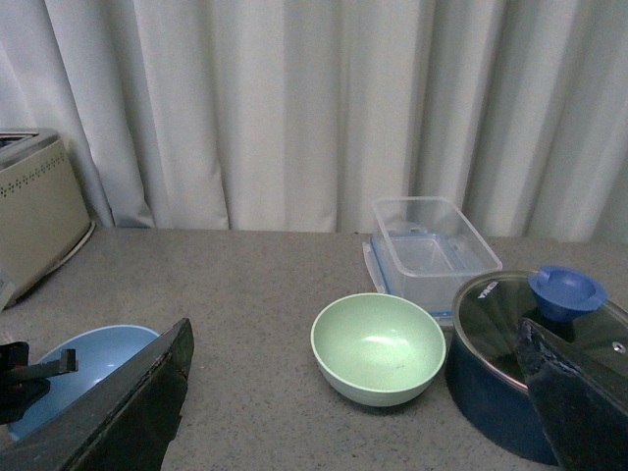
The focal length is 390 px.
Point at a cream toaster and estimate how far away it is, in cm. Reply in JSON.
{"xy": [46, 225], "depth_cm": 56.9}
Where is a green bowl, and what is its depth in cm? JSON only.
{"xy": [378, 345], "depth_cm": 44.0}
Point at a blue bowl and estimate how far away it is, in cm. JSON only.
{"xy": [103, 348], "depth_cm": 40.8}
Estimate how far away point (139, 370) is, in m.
0.078
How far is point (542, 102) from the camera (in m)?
0.564
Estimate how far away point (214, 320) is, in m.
0.499
